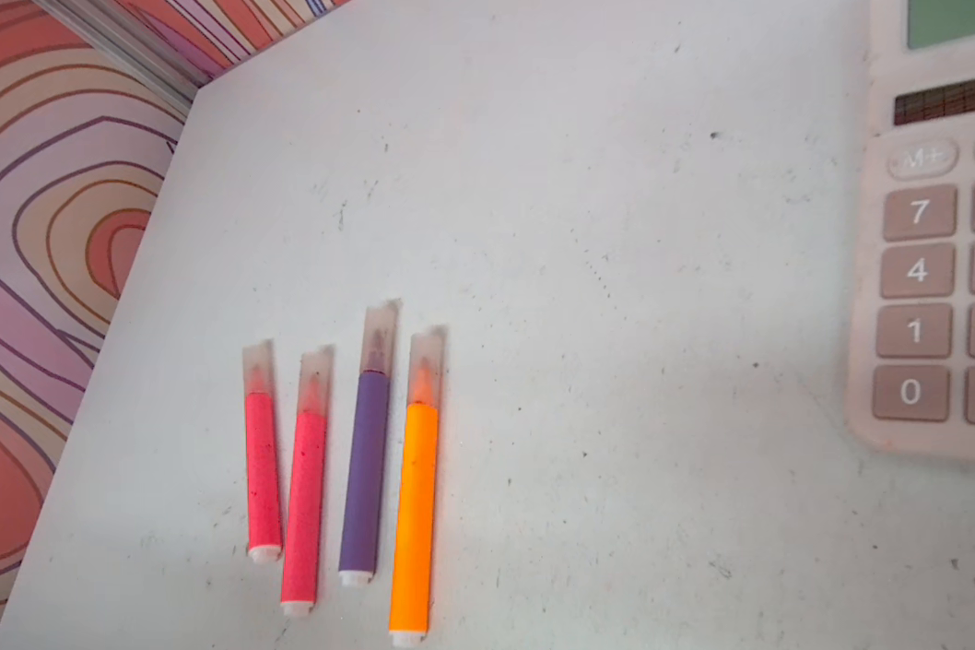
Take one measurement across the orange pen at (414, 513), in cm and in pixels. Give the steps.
True size ≈ 14.1 cm
Edge pixels: (408, 646), (424, 333)
Size in the image = sqrt((424 - 408)^2 + (646 - 333)^2) = 313 px
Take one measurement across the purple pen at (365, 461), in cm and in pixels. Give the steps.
True size ≈ 13.5 cm
Edge pixels: (355, 586), (379, 306)
Size in the image = sqrt((379 - 355)^2 + (586 - 306)^2) = 281 px
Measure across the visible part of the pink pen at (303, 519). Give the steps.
True size ≈ 13.2 cm
Edge pixels: (297, 615), (315, 352)
Size in the image = sqrt((315 - 297)^2 + (615 - 352)^2) = 264 px
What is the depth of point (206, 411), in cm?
41.9
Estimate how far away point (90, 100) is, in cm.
61.5
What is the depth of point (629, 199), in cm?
27.4
